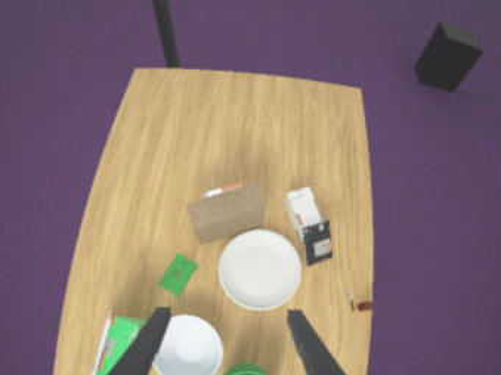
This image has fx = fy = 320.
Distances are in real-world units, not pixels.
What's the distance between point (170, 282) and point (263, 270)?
16.8 cm
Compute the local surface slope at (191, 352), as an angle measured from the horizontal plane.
1 deg
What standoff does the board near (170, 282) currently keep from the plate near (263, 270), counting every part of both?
4.0 cm
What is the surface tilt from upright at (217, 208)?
90 deg
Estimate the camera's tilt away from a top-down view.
25 deg
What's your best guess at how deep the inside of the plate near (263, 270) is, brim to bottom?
1.5 cm
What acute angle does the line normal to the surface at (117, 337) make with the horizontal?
90 deg
